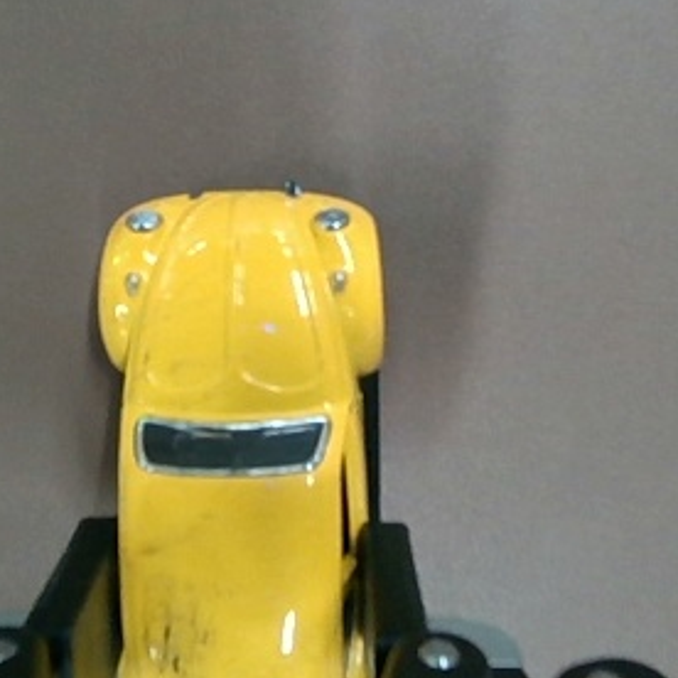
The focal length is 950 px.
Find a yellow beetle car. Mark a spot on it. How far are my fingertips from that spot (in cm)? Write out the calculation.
Where the fingertips would meet: at (248, 575), depth ≈ 16.4 cm
Yellow beetle car: at (241, 325), depth ≈ 14.8 cm
Ahead = object depth − fingertip depth = 14.8 − 16.4 = -1.6 cm
Right of the fingertips ≈ 0.0 cm
Down from the fingertips ≈ -4.5 cm
Total distance = √(ahead² + right² + down²) = √((-1.6)² + 0.0² + (-4.5)²) = 4.8 cm
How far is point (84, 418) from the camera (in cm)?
17.5
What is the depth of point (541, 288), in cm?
17.6
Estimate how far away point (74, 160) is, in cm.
17.1
